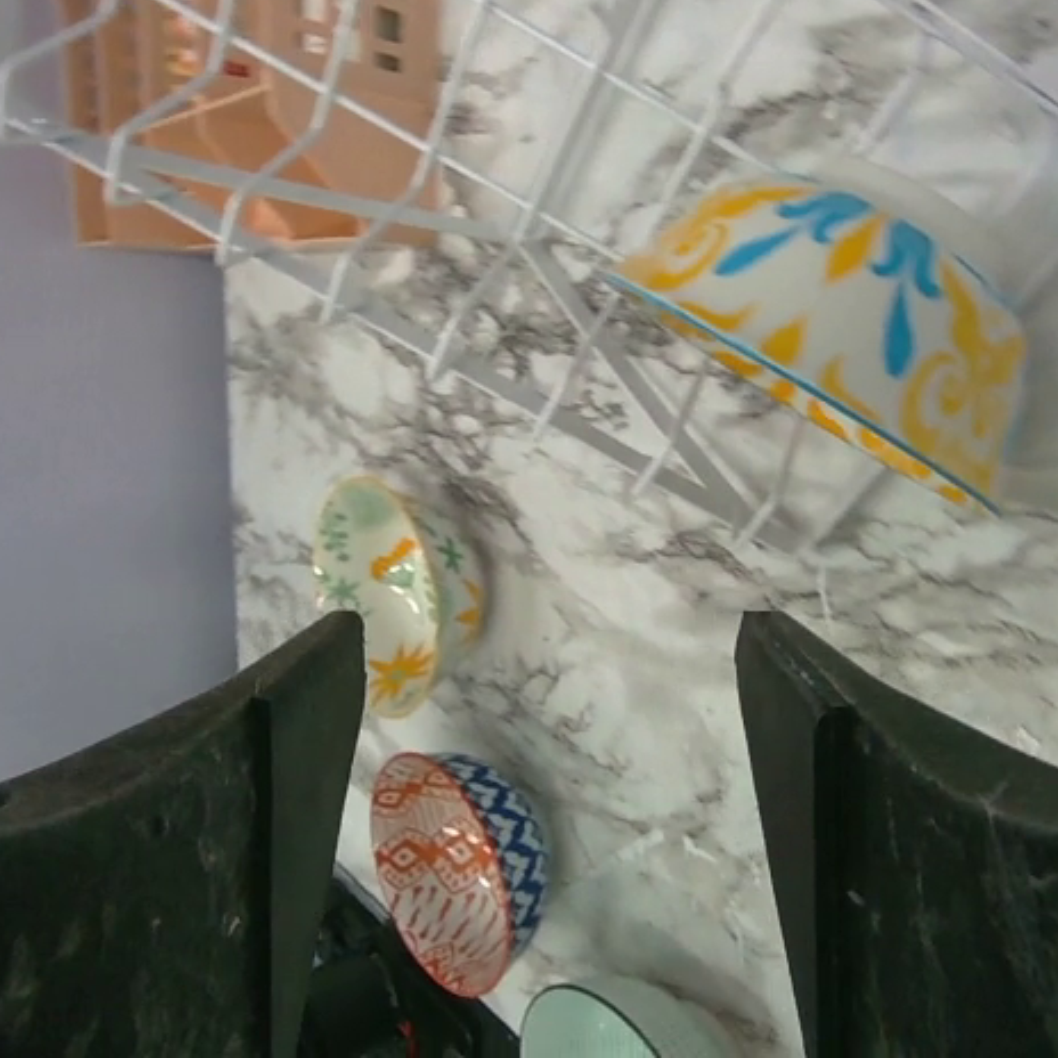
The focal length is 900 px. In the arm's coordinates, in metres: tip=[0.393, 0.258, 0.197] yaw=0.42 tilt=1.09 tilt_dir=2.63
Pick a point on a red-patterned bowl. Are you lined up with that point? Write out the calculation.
Red-patterned bowl: at (448, 817)
Spot straight below the gripper: (1008, 536)
Gap right in the image ≈ -0.279 m
Gap up in the image ≈ -0.173 m
Image right, in the arm's axes = (cos(yaw), sin(yaw)) = (cos(0.42), sin(0.42)) = (0.913, 0.408)
Image up, in the arm's axes = (-sin(yaw), cos(yaw)) = (-0.408, 0.913)
Move = gap right · image right + gap up · image up = -0.279 · (0.913, 0.408) + (-0.173) · (-0.408, 0.913) = (-0.184, -0.272) m
New position = tip + move = (0.393, 0.258) + (-0.184, -0.272) = (0.209, -0.014) m
Distance to move = √((-0.184)² + (-0.272)²) = 0.328 m
Lined up (within 0.02 m)? 0.328 ≥ 0.02, so no
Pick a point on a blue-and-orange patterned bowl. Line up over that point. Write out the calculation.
Blue-and-orange patterned bowl: at (844, 288)
Spot straight below the gripper: (1008, 536)
Gap right in the image ≈ 0.009 m (as if seen from straight overhead; perspective puts the point's pixel left of the landing spot)
Gap up in the image ≈ 0.062 m
Image right, in the arm's axes = (cos(yaw), sin(yaw)) = (cos(0.42), sin(0.42)) = (0.913, 0.408)
Image up, in the arm's axes = (-sin(yaw), cos(yaw)) = (-0.408, 0.913)
Move = gap right · image right + gap up · image up = 0.009 · (0.913, 0.408) + 0.062 · (-0.408, 0.913) = (-0.017, 0.060) m
New position = tip + move = (0.393, 0.258) + (-0.017, 0.060) = (0.376, 0.318) m
Distance to move = √((-0.017)² + 0.060²) = 0.062 m
Lined up already (within 0.02 m)? 0.062 ≥ 0.02, so no
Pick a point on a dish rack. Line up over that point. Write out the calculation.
Dish rack: at (281, 99)
Spot straight below the gripper: (1008, 536)
Gap right in the image ≈ -0.287 m
Gap up in the image ≈ 0.181 m
Image right, in the arm's axes = (cos(yaw), sin(yaw)) = (cos(0.42), sin(0.42)) = (0.913, 0.408)
Image up, in the arm's axes = (-sin(yaw), cos(yaw)) = (-0.408, 0.913)
Move = gap right · image right + gap up · image up = -0.287 · (0.913, 0.408) + 0.181 · (-0.408, 0.913) = (-0.336, 0.048) m
New position = tip + move = (0.393, 0.258) + (-0.336, 0.048) = (0.057, 0.306) m
Distance to move = √((-0.336)² + 0.048²) = 0.339 m
Lined up already (within 0.02 m)? 0.339 ≥ 0.02, so no
